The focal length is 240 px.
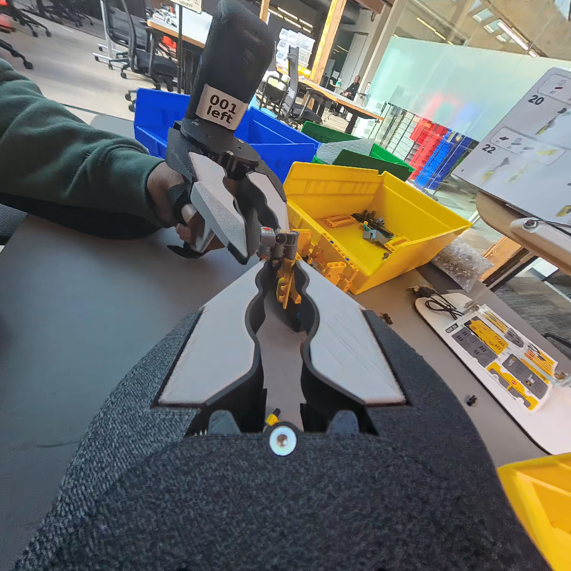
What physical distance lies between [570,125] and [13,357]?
544 mm

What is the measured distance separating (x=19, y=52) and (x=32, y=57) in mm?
109

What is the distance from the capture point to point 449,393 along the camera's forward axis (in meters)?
0.07

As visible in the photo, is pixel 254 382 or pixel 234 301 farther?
pixel 234 301

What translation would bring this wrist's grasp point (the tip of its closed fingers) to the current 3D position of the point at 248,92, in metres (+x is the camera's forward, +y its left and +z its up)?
(0.051, 0.031, 0.150)

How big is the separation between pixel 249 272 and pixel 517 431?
0.35 meters

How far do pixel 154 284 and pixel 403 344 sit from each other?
25.1 cm

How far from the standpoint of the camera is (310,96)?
3022mm

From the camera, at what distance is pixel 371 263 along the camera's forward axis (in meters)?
0.43

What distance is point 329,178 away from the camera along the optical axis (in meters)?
0.44

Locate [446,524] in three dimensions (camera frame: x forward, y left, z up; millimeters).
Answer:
(41, -27, -41)

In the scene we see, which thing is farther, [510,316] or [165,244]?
[510,316]

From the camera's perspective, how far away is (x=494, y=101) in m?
3.35

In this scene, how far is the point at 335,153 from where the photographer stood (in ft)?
1.91

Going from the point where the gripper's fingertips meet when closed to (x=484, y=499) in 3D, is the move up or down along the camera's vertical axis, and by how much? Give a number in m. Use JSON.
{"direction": "down", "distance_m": 0.056}

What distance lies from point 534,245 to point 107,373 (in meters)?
0.44

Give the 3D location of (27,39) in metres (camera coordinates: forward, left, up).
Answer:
(3.048, 3.282, 3.127)

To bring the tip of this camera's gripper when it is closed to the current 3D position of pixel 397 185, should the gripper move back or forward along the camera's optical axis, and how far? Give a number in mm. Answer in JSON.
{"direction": "forward", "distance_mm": 368}

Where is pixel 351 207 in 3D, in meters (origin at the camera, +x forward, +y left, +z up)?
(0.534, -0.146, 0.175)

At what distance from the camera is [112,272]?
248 millimetres

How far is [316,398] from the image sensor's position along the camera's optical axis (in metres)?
0.07

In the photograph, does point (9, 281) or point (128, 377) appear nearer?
point (128, 377)

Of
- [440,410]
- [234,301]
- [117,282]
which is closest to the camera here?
[440,410]

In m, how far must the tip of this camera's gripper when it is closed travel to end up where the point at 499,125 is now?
0.35

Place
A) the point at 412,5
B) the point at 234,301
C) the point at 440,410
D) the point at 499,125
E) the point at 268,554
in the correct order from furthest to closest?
the point at 412,5 → the point at 499,125 → the point at 234,301 → the point at 440,410 → the point at 268,554

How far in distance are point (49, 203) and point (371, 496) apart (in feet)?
1.27

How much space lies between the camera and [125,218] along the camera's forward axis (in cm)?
29.8
